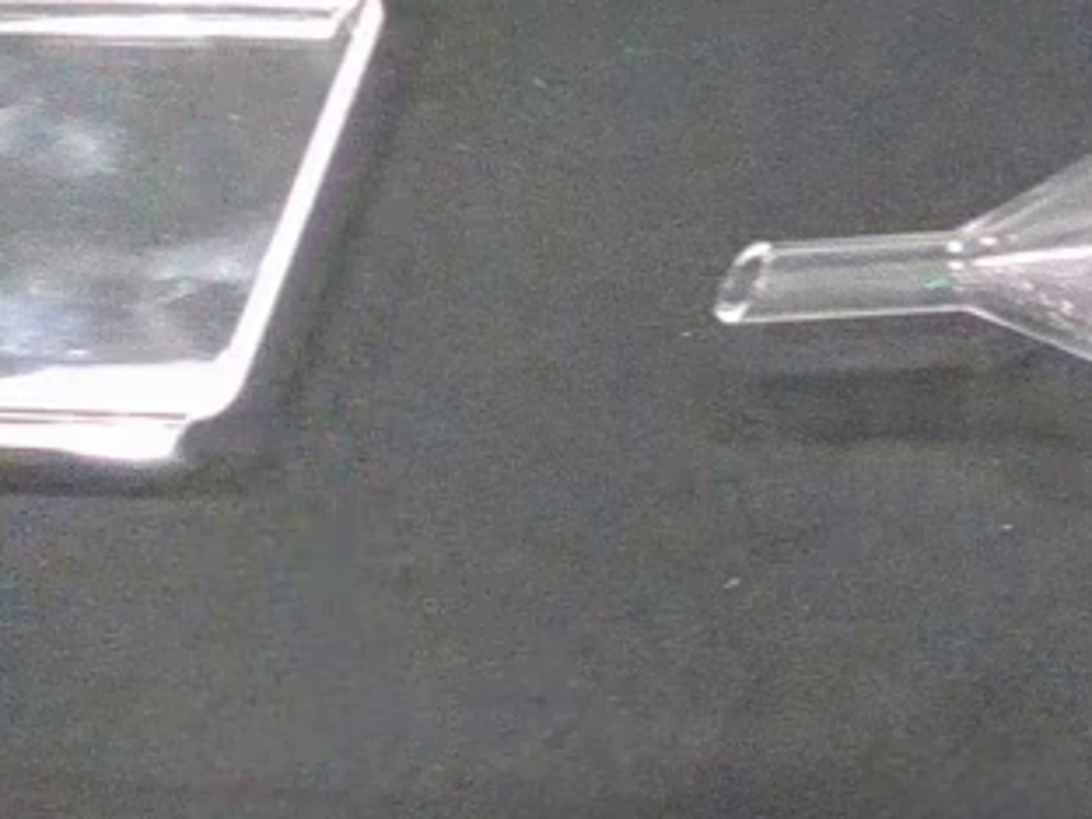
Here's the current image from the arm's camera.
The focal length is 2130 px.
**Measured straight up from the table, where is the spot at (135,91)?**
0 mm

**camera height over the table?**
241 mm

